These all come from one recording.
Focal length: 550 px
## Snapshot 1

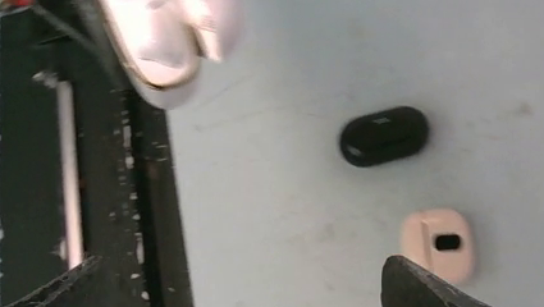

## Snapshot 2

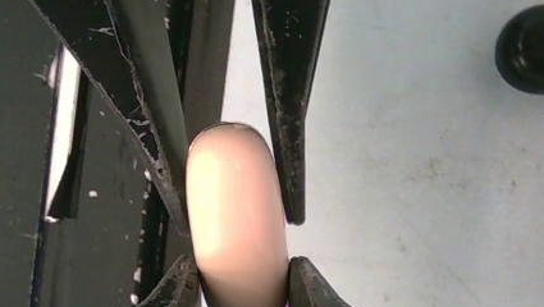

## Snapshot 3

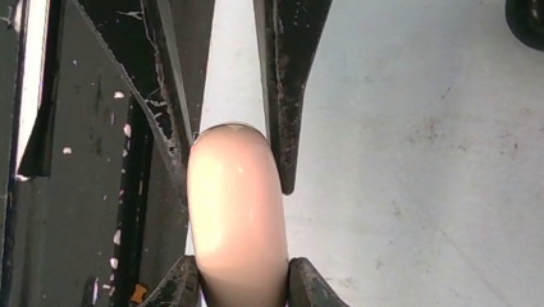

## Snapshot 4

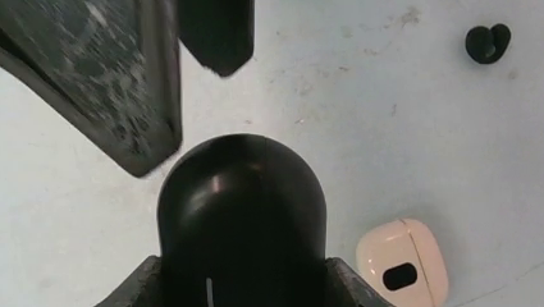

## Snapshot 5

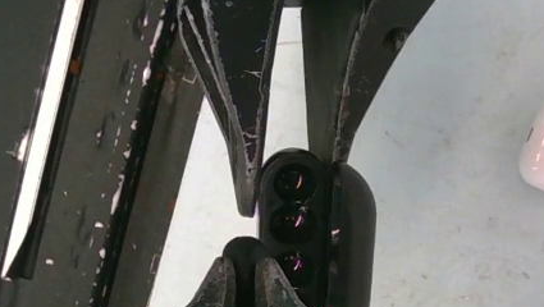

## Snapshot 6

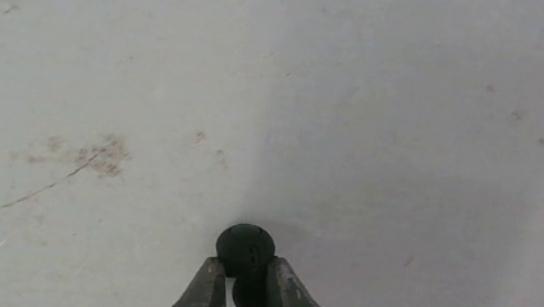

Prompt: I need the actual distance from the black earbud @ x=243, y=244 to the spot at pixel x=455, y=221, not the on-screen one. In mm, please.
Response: around 75 mm

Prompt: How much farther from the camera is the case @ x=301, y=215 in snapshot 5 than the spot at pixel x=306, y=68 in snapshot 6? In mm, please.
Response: 40 mm

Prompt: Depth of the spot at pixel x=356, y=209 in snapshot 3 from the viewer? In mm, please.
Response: around 260 mm

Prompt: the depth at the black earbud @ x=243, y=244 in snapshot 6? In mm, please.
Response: around 146 mm

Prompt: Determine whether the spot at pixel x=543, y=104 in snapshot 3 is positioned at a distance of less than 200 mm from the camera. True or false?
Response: false

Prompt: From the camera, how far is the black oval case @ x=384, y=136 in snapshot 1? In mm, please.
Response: around 399 mm

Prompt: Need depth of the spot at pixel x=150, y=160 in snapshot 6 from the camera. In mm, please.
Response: around 138 mm

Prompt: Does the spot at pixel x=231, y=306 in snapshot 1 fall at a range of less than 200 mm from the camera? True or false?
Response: false

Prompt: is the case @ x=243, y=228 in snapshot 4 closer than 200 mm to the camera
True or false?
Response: true

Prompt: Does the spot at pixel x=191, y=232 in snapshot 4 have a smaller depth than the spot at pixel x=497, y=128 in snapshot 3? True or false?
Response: true

